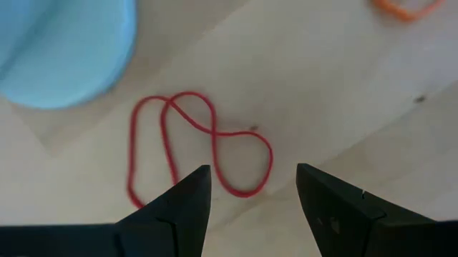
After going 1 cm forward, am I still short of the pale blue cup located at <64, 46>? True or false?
true
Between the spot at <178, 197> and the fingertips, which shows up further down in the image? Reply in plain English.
The spot at <178, 197> is further down in the image.
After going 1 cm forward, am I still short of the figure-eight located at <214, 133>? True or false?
true
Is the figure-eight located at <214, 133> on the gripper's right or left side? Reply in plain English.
Left for the figure-eight located at <214, 133>.
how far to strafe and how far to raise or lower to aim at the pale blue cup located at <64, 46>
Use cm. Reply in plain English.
About 9.9 cm to the left and 5.6 cm up.
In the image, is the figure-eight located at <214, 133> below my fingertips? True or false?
False.
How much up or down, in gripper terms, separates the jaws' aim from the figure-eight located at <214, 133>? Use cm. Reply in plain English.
Jog 0.8 cm up.
